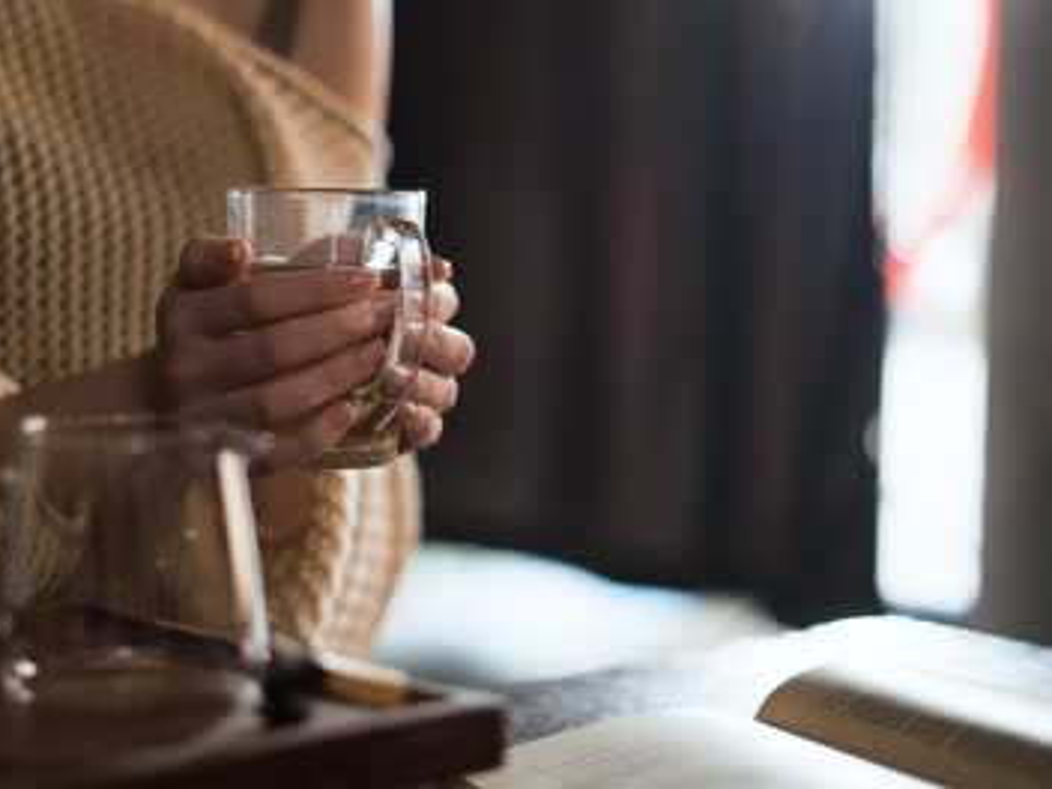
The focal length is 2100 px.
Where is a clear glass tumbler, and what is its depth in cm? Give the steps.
Position in the image: (351, 246)
Edges: (315, 189), (395, 455)
Size in pixels = sqrt((395 - 315)^2 + (455 - 189)^2) = 278 px
Actual size: about 12.8 cm
Distance = focal length * actual size / size in pixels = 2100 * 12.8 / 278 = 96.7 cm
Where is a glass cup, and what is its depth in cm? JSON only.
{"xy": [118, 563], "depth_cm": 71.9}
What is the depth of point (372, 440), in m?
0.983
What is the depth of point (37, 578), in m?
0.728
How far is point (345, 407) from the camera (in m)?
0.954
